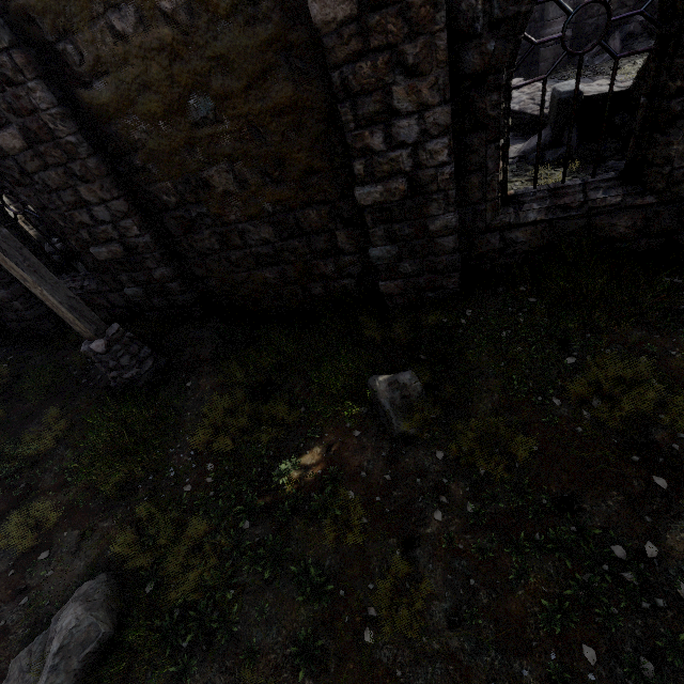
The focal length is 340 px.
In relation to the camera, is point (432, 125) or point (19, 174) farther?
point (19, 174)

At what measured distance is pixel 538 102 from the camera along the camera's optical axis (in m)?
9.59

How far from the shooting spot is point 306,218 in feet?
18.6

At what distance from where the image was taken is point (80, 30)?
4.41m

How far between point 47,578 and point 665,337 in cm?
852

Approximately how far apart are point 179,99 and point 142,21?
32.2 inches

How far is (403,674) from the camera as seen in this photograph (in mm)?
3242

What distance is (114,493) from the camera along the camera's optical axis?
5.07 meters

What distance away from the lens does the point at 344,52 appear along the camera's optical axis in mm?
3822

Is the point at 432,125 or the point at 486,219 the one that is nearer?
the point at 432,125

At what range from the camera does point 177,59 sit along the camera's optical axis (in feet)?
14.5

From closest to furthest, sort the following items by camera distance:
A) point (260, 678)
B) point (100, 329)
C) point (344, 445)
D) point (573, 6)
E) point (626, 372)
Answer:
point (260, 678) → point (626, 372) → point (344, 445) → point (100, 329) → point (573, 6)

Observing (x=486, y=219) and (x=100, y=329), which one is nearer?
(x=486, y=219)

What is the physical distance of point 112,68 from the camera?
464 cm

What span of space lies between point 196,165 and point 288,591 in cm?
604

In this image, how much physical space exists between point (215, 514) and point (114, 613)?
4.64 feet

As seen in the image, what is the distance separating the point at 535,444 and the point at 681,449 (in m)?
1.29

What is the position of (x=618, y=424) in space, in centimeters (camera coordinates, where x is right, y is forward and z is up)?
(295, 365, -88)

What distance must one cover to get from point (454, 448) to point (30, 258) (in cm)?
658

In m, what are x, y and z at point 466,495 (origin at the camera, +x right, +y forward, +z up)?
(1.50, 4.12, -1.85)

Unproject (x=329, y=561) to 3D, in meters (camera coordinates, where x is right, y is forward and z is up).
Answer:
(-0.14, 4.01, -2.58)

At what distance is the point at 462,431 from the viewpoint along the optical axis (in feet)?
14.6

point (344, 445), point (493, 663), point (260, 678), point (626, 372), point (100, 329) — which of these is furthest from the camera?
point (100, 329)
